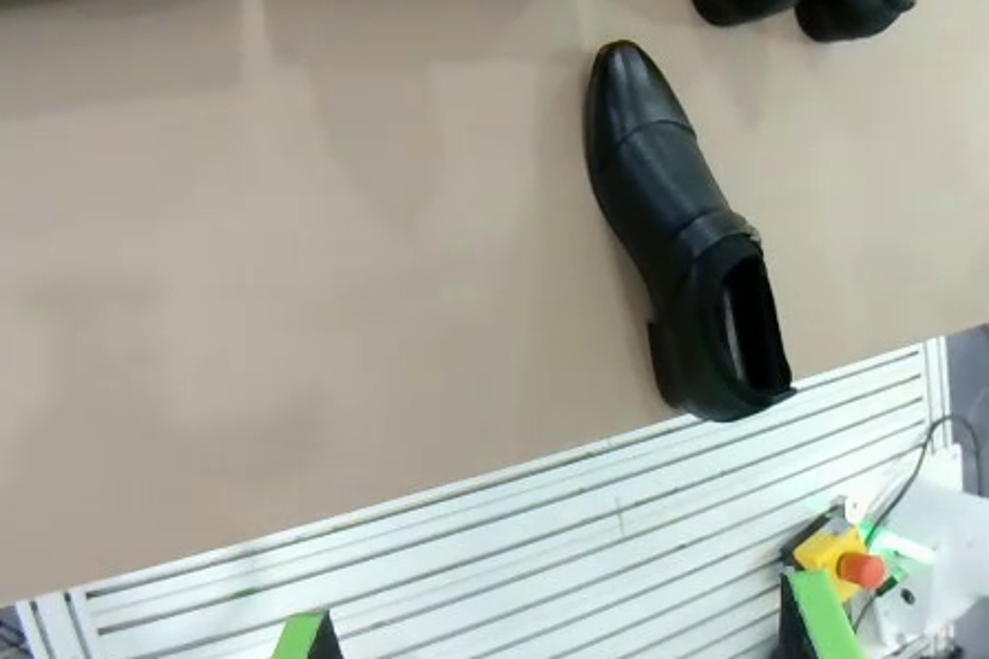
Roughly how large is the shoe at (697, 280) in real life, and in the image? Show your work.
Physical size: about 27.2 cm
Edge pixels: (618, 42), (743, 415)
Size in the image = sqrt((743 - 618)^2 + (415 - 42)^2) = 393 px
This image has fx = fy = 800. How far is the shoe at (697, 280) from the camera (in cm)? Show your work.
Depth = focal length * physical size / size in the image = 800 * 27.2 / 393 = 55.4 cm
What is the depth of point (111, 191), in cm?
40.0
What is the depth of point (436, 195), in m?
0.497
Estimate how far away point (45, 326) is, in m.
0.388
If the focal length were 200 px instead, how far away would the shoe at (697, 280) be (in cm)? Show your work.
Depth = focal length * physical size / size in the image = 200 * 27.2 / 393 = 13.8 cm
